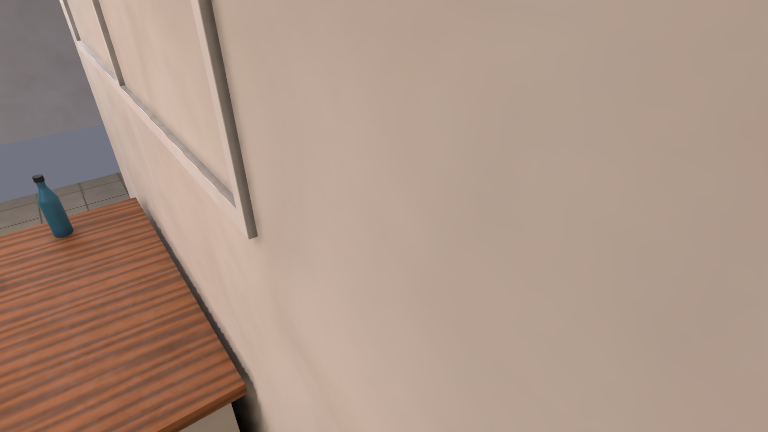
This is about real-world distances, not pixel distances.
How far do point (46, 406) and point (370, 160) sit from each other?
127.0 cm

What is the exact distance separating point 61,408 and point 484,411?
4.068ft

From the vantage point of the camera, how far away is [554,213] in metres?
0.225

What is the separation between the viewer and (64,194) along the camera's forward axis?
402.5 centimetres

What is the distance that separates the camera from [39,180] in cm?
168.1

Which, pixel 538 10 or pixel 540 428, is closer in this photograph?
pixel 538 10

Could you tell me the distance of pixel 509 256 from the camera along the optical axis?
0.261 metres

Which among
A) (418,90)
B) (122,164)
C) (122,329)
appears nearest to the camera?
(418,90)

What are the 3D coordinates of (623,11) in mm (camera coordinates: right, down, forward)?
(90, -77, 169)

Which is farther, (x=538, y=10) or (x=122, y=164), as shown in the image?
(x=122, y=164)

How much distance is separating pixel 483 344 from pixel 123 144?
204.1 cm

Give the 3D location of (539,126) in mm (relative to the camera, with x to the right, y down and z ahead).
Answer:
(75, -43, 216)

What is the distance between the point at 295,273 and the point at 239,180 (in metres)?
0.155

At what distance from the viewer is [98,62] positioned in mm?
1550

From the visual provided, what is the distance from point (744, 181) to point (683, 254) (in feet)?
0.123

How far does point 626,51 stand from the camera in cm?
17.3

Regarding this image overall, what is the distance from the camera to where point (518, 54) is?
0.695ft

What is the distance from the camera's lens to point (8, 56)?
479.4 centimetres

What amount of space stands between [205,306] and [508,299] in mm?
1409

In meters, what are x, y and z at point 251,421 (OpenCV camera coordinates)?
(-0.447, 0.693, 1.513)

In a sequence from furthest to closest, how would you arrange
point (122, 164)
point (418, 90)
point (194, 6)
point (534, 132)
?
point (122, 164), point (194, 6), point (418, 90), point (534, 132)

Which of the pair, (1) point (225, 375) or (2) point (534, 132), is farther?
(1) point (225, 375)

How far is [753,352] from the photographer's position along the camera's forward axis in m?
0.172
